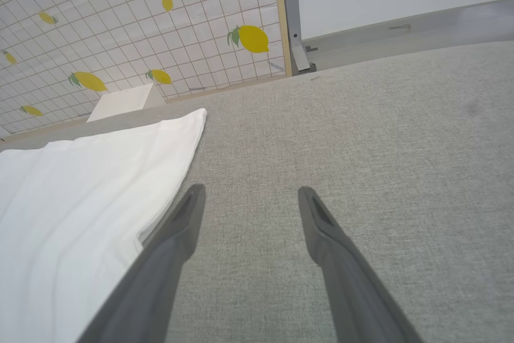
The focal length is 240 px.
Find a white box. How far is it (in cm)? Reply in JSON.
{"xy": [126, 101], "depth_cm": 80.2}
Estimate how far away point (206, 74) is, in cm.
80.0
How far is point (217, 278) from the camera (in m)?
0.159
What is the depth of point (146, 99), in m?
0.781
